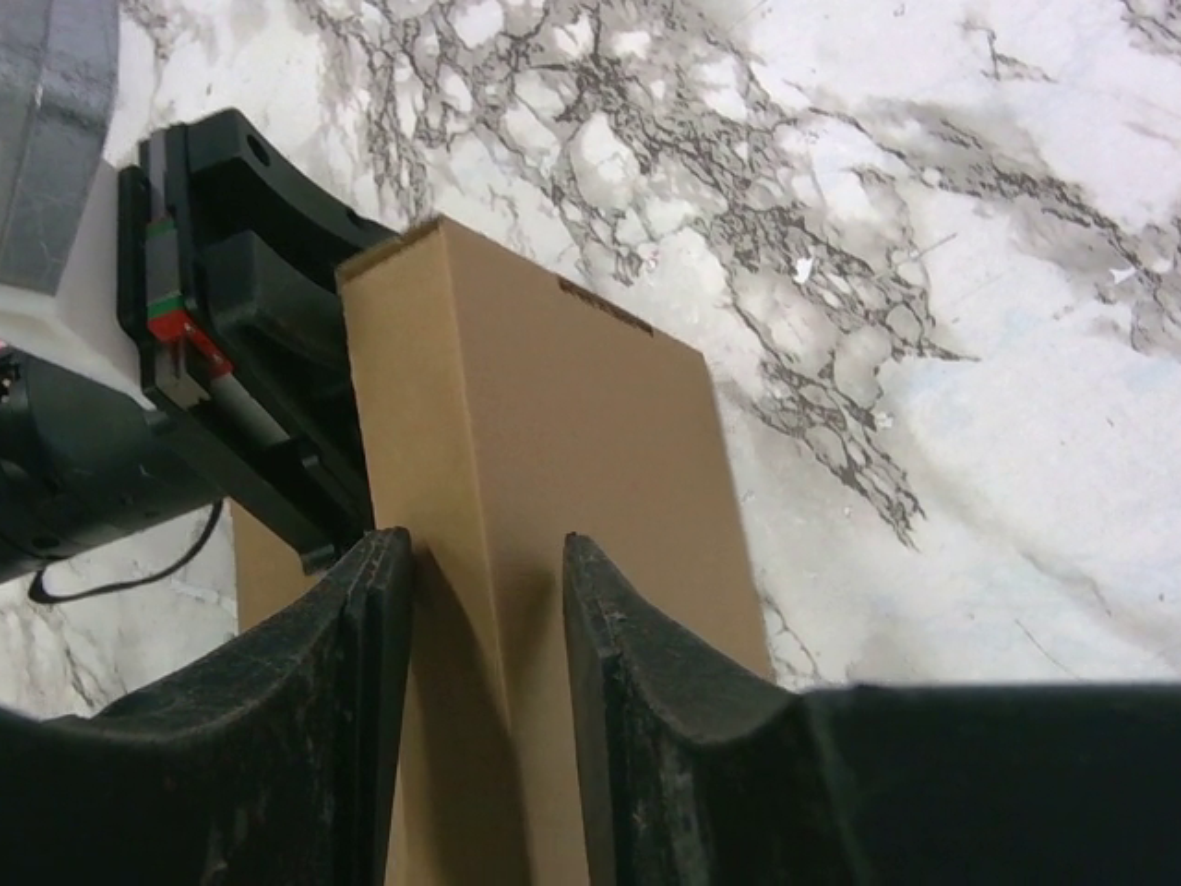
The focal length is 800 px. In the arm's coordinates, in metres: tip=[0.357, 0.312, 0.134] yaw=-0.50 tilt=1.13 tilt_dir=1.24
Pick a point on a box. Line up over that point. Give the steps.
Box: pixel (541, 425)
Going straight down, the gripper lands at: (487, 549)
Gap right in the picture ≈ 0.009 m
Gap up in the picture ≈ 0.025 m
Picture right, in the arm's axes = (cos(yaw), sin(yaw)) = (cos(-0.50), sin(-0.50)) = (0.878, -0.479)
Picture up, in the arm's axes = (-sin(yaw), cos(yaw)) = (0.479, 0.878)
Move = gap right × picture right + gap up × picture up = 0.009 × (0.878, -0.479) + 0.025 × (0.479, 0.878) = (0.020, 0.018) m
Target = tip + move = (0.357, 0.312) + (0.020, 0.018) = (0.377, 0.330) m
Distance to move = √(0.020² + 0.018²) = 0.027 m
Lined up before moving (within 0.02 m)? 0.027 ≥ 0.02, so no
